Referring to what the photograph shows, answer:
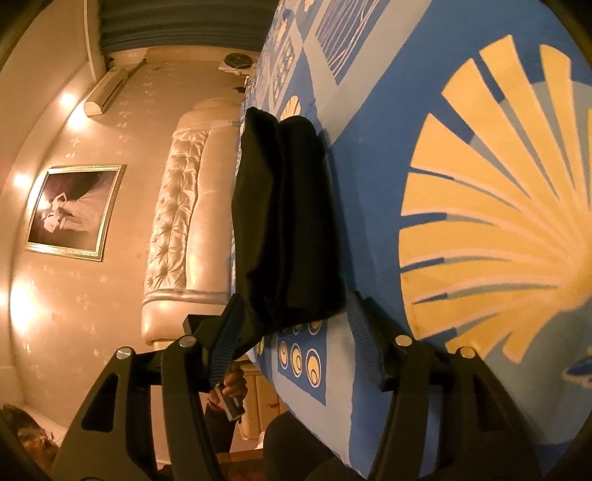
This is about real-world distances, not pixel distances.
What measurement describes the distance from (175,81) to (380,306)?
297.7 cm

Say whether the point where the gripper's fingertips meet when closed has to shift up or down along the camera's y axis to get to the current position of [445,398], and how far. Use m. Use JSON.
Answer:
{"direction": "down", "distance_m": 0.017}

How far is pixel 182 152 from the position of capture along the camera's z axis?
4.687ft

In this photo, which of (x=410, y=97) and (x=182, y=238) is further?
(x=182, y=238)

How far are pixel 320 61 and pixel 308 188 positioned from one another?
6.36 inches

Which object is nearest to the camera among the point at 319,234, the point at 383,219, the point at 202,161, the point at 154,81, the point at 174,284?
the point at 383,219

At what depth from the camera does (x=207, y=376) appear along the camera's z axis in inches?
2.50

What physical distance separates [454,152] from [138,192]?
1954 millimetres

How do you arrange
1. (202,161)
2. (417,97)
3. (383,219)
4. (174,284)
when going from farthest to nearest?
(202,161)
(174,284)
(383,219)
(417,97)

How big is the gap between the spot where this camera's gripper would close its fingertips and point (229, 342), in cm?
5.1

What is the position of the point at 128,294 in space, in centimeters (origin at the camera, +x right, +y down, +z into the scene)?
(-116.5, 38.3, 123.3)

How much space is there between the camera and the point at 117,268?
1.263m

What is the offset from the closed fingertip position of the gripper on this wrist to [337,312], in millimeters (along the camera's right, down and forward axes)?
(27, 14, 21)

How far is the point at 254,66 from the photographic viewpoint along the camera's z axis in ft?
6.275

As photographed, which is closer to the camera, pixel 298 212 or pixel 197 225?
pixel 298 212

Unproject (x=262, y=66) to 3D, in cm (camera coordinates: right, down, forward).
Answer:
(-15.6, -79.5, 82.0)

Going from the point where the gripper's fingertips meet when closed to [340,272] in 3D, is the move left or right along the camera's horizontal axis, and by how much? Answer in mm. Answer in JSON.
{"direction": "right", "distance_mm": 28}

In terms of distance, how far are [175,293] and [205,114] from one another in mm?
1356

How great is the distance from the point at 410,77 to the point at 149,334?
4.714 ft

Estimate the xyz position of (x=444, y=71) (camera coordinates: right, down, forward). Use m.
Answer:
(0.062, -0.071, 0.061)

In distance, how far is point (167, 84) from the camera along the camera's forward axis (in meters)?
1.862

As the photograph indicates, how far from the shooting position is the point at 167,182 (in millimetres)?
1358

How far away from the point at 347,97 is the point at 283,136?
2.32 inches

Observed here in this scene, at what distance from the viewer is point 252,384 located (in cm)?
102.0

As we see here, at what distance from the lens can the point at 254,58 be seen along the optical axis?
201.8 centimetres

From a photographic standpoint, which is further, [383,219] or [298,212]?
[298,212]

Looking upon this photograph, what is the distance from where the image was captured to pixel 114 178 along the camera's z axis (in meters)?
1.422
